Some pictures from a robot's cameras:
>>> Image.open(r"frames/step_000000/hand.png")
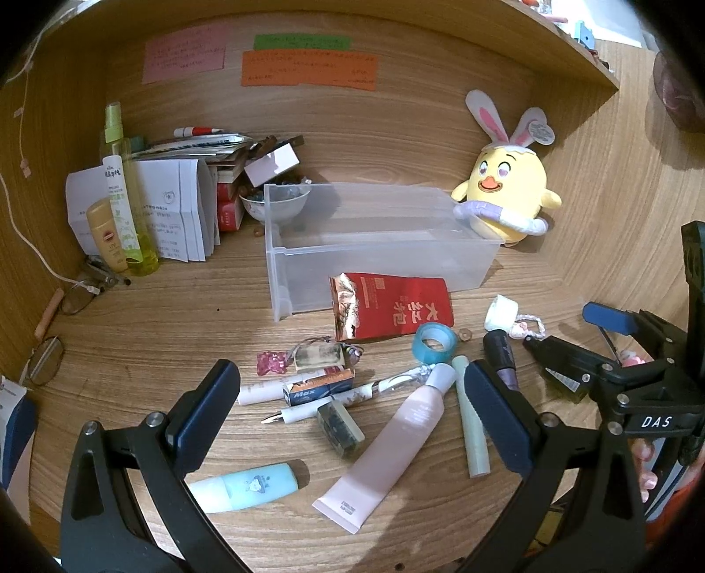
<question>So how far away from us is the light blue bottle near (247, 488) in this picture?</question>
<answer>4.7 in.</answer>
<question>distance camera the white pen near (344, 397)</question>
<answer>7.3 in.</answer>
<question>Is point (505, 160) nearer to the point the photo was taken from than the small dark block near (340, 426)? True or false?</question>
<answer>False.</answer>
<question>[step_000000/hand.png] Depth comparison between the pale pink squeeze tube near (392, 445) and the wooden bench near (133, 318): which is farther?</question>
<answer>The wooden bench.</answer>
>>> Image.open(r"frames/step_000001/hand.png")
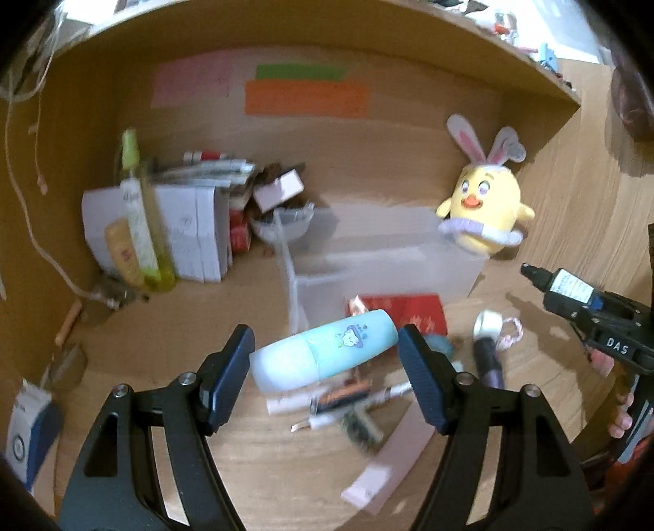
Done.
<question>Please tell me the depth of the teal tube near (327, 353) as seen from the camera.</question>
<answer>4.0 in.</answer>
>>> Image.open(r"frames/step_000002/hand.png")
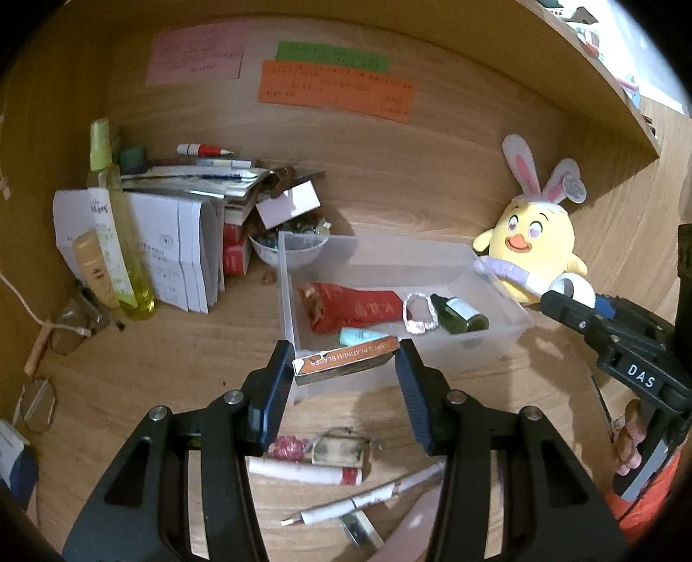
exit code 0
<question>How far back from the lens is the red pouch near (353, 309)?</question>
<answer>11.5 in.</answer>
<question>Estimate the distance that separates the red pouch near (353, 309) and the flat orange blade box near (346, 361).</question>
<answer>7.1 in.</answer>
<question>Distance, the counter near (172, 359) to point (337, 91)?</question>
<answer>14.6 in.</answer>
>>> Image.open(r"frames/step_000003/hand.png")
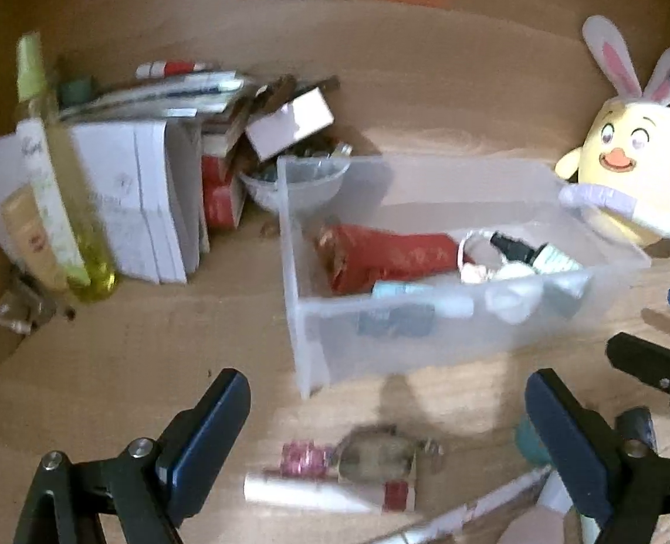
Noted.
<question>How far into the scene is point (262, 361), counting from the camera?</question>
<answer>8.9 in.</answer>
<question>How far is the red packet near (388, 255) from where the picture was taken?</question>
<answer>10.9 in.</answer>
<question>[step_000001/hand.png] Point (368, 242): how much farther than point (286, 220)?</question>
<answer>2.2 in.</answer>
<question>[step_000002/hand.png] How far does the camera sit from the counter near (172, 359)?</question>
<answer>8.5 in.</answer>
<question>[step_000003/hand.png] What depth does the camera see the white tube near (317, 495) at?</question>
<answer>5.9 in.</answer>
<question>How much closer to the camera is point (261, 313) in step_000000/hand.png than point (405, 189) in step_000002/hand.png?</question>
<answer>5.2 in.</answer>
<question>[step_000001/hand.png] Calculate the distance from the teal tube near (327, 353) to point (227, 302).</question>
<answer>9.1 in.</answer>
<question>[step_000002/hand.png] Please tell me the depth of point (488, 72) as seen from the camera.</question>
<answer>10.5 in.</answer>
